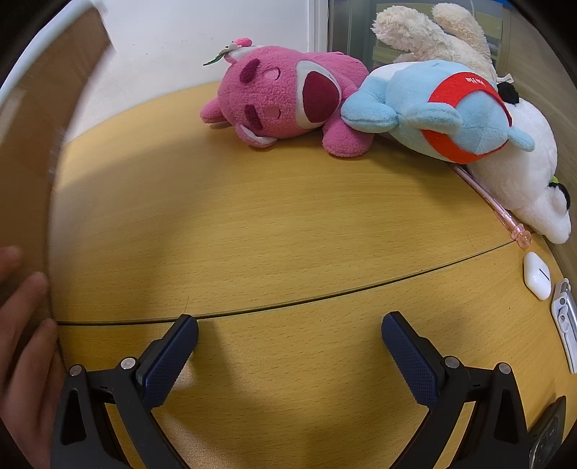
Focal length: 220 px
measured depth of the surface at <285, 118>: 7 inches
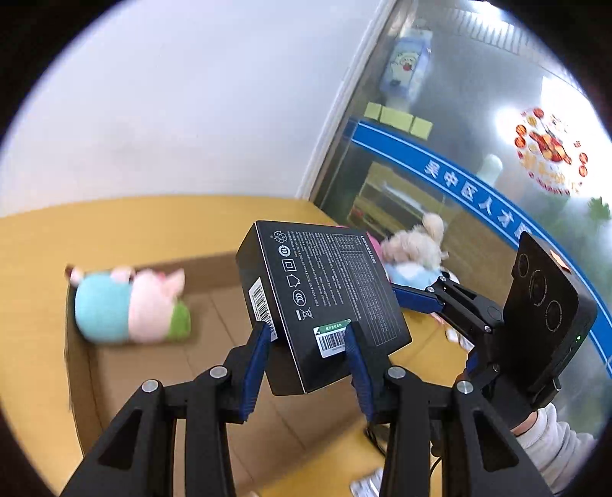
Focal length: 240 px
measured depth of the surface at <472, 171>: 24 inches
